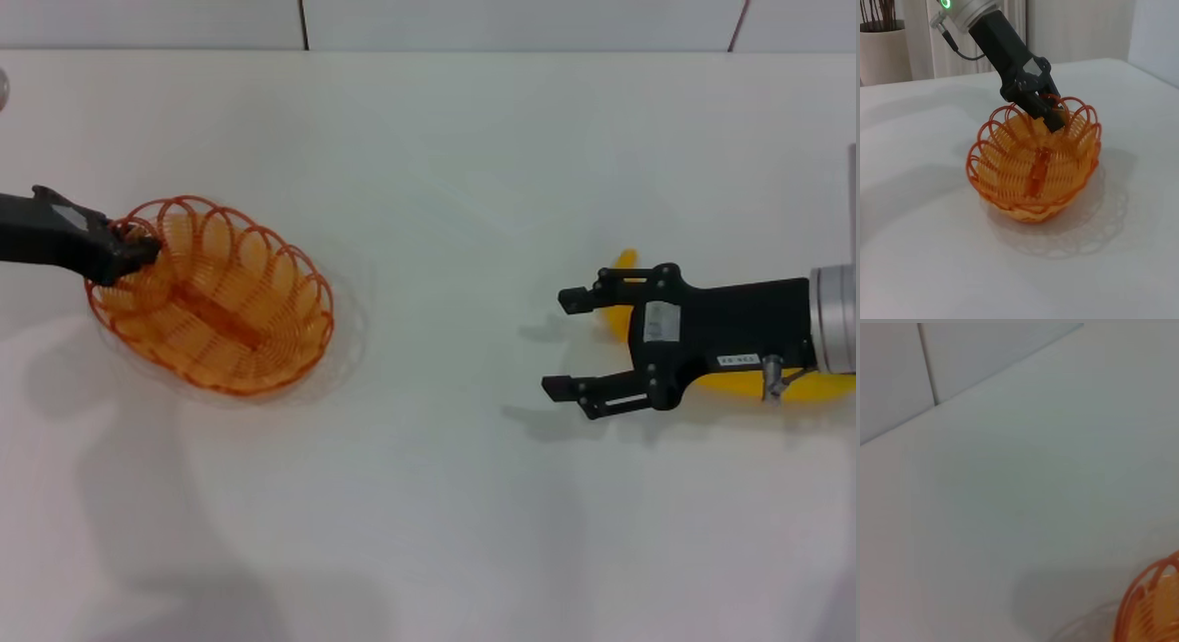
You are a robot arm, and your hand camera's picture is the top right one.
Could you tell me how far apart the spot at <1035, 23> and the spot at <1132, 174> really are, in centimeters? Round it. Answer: Around 135 cm.
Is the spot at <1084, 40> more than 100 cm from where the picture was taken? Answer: Yes.
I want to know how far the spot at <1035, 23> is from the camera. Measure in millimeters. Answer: Around 1655 mm.
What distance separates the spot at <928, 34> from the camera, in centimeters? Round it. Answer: Around 171 cm.
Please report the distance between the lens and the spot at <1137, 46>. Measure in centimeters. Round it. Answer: Around 77 cm.
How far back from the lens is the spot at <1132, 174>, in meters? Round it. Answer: Around 0.43 m.
